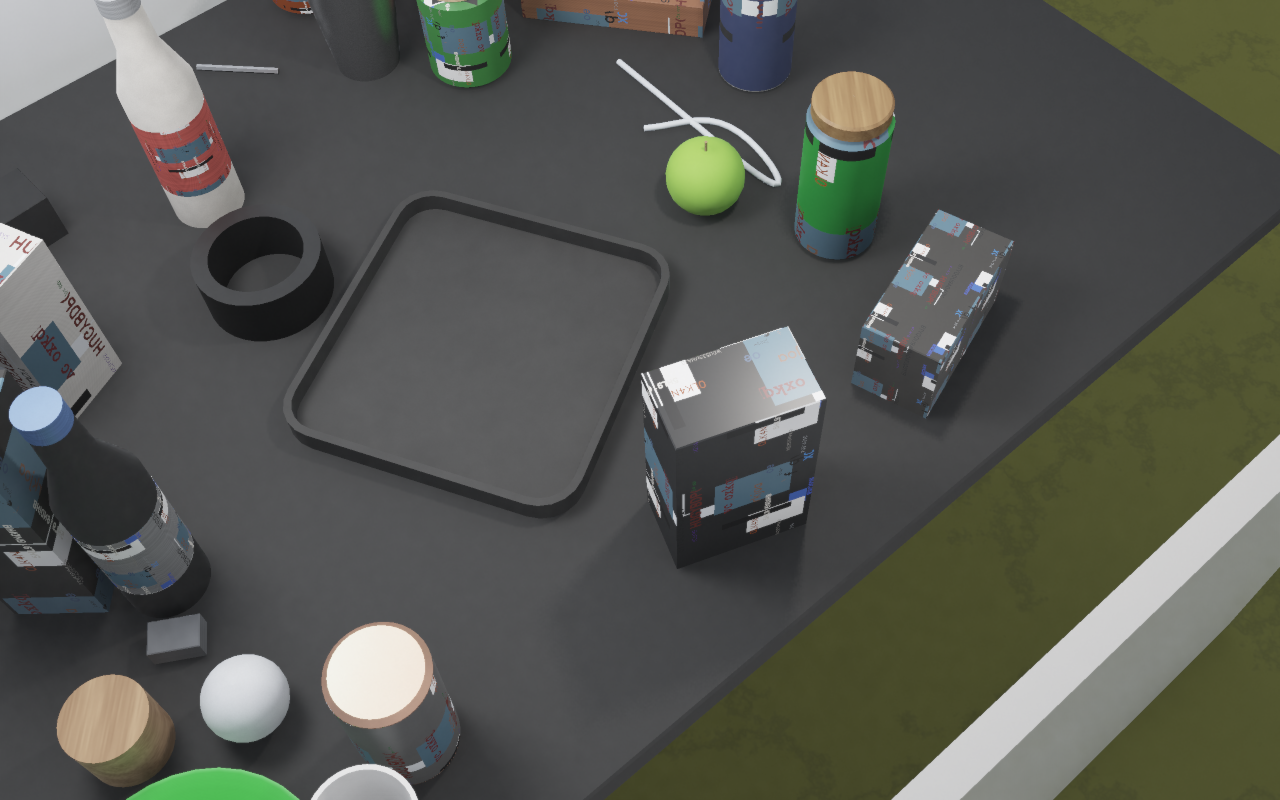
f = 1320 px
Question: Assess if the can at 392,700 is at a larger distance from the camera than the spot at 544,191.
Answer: no

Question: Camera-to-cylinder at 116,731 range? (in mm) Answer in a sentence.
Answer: Seen from the camera, the cylinder at 116,731 lies at a depth of 836 mm.

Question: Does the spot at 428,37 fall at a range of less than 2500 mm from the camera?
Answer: yes

